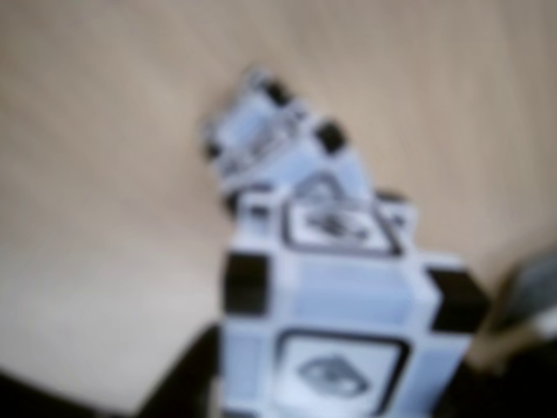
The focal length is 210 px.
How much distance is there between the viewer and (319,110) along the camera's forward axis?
0.539 feet

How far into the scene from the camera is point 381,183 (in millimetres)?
179

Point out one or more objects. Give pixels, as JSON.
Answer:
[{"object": "held cube", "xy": [338, 331]}]
